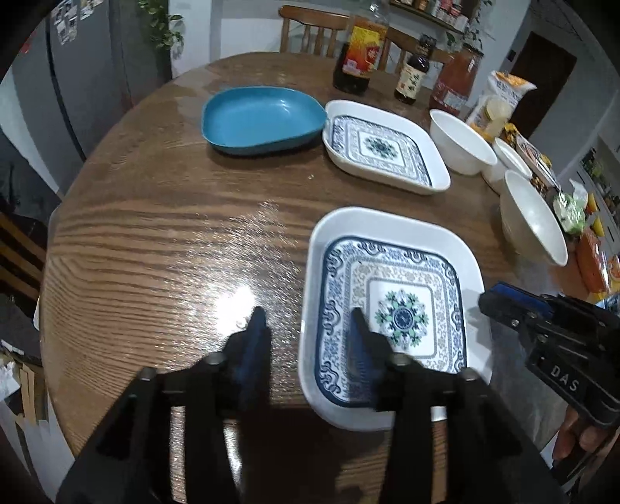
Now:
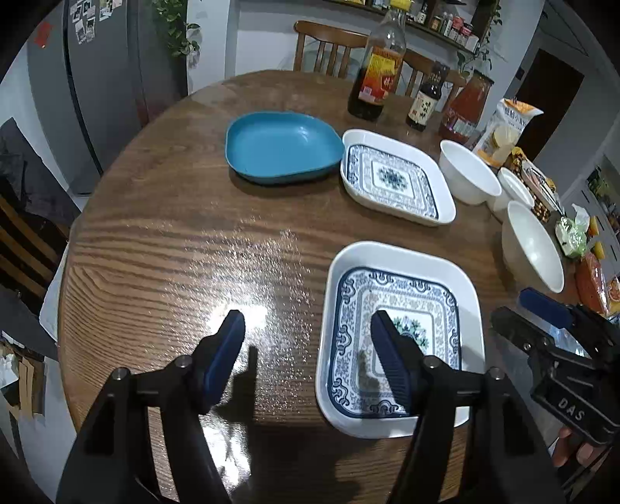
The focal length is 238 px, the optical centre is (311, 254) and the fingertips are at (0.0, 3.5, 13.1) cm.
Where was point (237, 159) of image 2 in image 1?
[214, 133]
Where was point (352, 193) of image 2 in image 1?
[336, 161]
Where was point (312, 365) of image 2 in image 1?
[296, 347]
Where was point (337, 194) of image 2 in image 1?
[320, 163]
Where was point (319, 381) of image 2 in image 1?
[303, 367]
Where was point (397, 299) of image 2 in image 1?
[391, 271]
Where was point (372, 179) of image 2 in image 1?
[359, 148]
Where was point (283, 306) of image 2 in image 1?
[262, 282]
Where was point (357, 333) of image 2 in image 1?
[346, 310]
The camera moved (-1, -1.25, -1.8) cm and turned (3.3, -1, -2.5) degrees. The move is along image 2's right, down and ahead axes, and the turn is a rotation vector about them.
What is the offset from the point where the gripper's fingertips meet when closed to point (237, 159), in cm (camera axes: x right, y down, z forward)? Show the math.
In image 1: (214, 133)
Lens distortion: too large to triangulate
Depth by eye ≈ 23.7 cm
Right of the camera ≈ -8.1 cm
Down from the camera ≈ -10.3 cm
Offset = (right, down, depth) - fingertips = (-8.1, -10.3, 23.7) - (0.0, 3.5, 13.1) = (-8.1, -13.8, 10.6) cm
Is that point where the fingertips would close? no
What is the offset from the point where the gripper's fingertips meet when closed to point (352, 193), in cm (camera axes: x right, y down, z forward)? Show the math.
In image 1: (336, 161)
Lens distortion: too large to triangulate
Depth by eye ≈ 23.2 cm
Right of the camera ≈ 4.2 cm
Down from the camera ≈ -6.1 cm
Offset = (right, down, depth) - fingertips = (4.2, -6.1, 23.2) - (0.0, 3.5, 13.1) = (4.2, -9.6, 10.1) cm
Is that point where the fingertips would close? no
